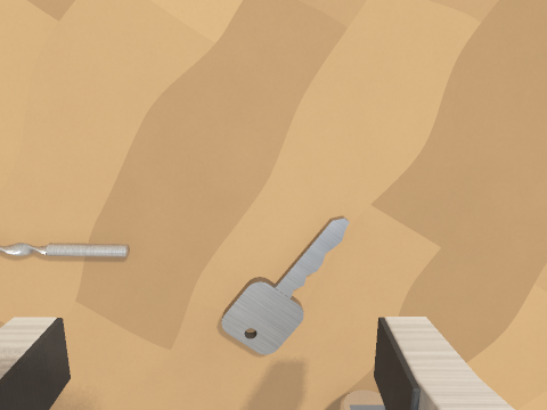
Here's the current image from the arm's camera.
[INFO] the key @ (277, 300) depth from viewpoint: 14 cm
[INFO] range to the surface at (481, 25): 12 cm
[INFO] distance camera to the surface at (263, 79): 12 cm
